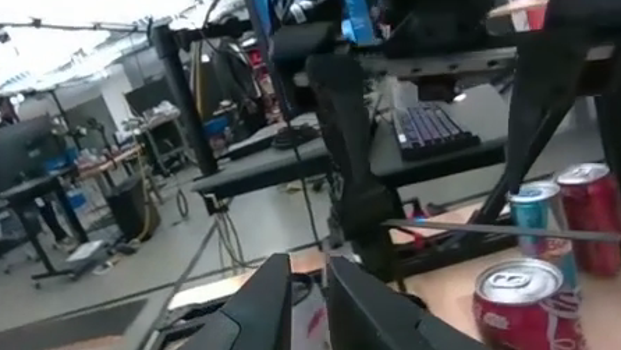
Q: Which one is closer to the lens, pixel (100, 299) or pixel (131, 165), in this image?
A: pixel (100, 299)
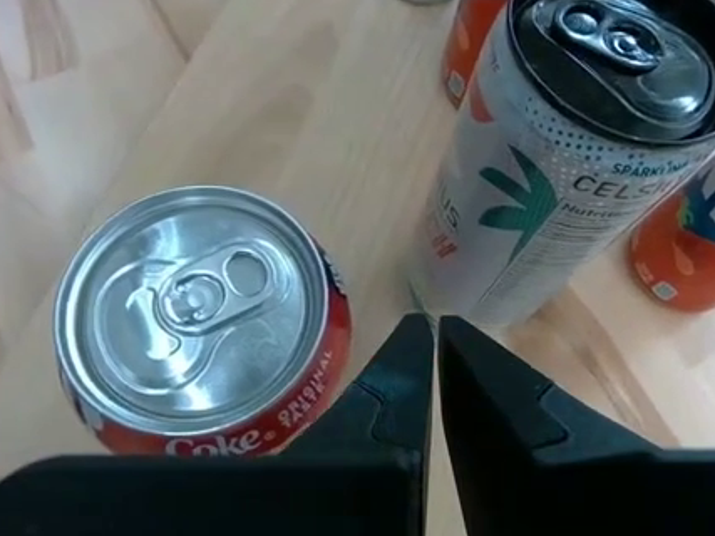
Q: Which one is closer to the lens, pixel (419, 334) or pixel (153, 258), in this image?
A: pixel (419, 334)
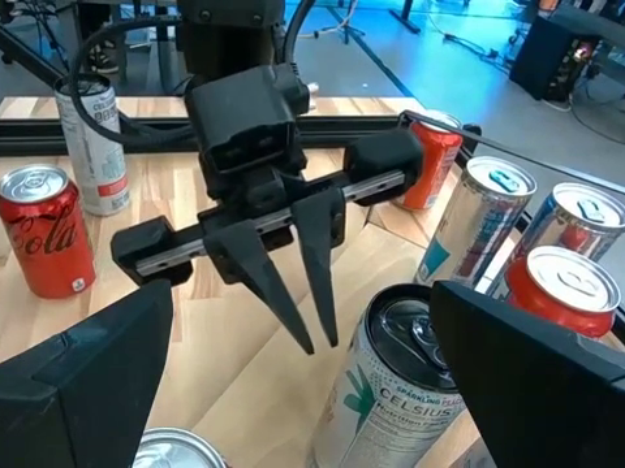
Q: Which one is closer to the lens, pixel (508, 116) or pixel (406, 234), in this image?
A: pixel (406, 234)
